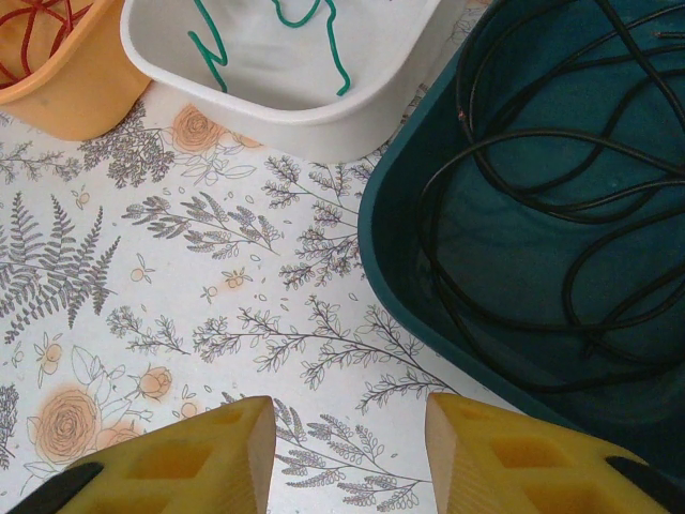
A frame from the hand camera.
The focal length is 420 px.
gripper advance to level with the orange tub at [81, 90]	7.6 in
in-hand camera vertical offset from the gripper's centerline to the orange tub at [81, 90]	up by 2.3 in
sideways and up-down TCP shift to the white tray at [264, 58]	left by 2.0 in, up by 2.9 in
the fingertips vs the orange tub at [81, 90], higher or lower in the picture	lower
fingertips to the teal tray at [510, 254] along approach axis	4.5 in
